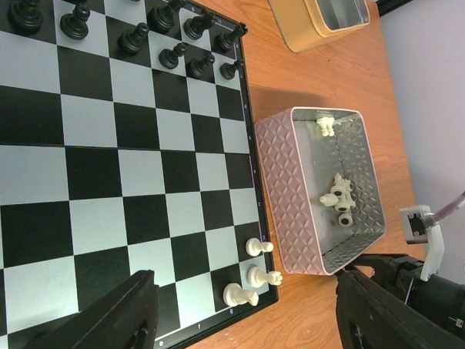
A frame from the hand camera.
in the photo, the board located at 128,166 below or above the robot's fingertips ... above
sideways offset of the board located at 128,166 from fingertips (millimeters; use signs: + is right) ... -80
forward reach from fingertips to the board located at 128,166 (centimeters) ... 11.5
